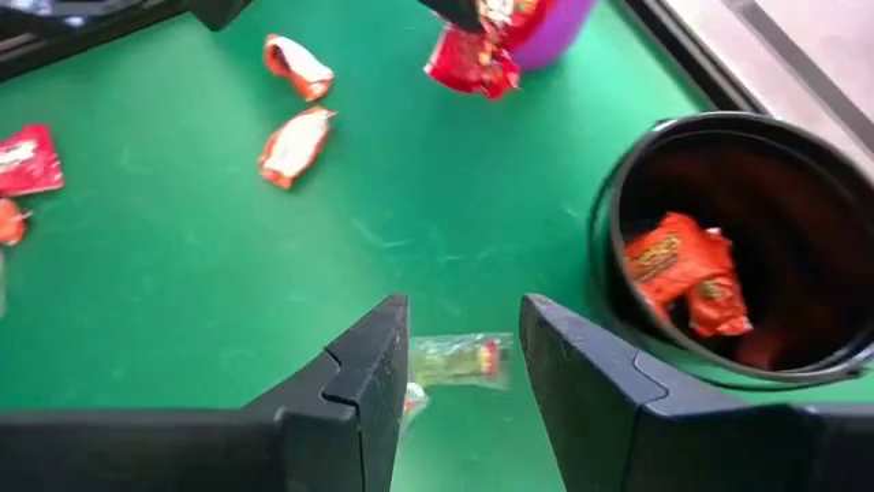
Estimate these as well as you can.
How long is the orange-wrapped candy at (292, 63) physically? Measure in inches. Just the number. 2.9
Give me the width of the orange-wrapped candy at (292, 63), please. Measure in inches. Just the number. 1.3
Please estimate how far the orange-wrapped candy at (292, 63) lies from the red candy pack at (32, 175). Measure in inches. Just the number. 9.5
